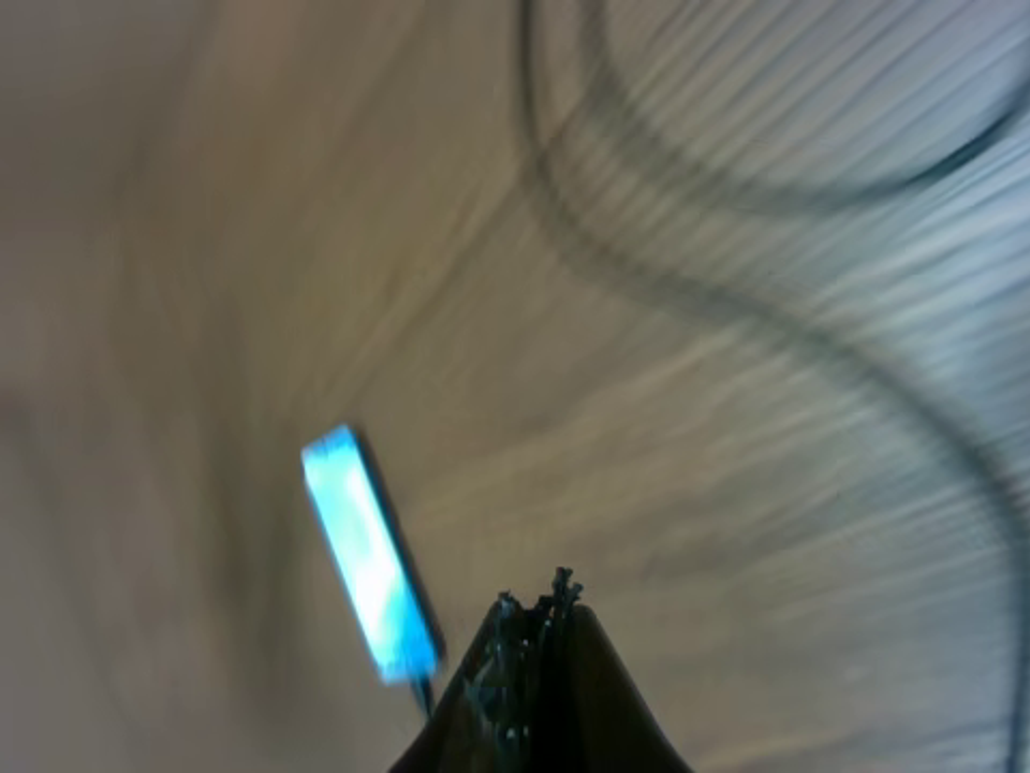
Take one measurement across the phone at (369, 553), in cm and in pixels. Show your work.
Physical span ≈ 17.0 cm
Edge pixels: (324, 437), (419, 679)
Span in pixels = √((419 - 324)² + (679 - 437)²) = 260 px
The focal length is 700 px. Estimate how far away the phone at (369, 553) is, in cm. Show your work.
Distance from the camera = focal length · physical span / span in pixels = 700 · 17.0 / 260 = 45.8 cm
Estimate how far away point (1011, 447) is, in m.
0.223
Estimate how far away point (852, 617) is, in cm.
26.5
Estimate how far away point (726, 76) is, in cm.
26.1
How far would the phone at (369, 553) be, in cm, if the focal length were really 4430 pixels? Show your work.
Distance from the camera = focal length · physical span / span in pixels = 4430 · 17.0 / 260 = 289.7 cm
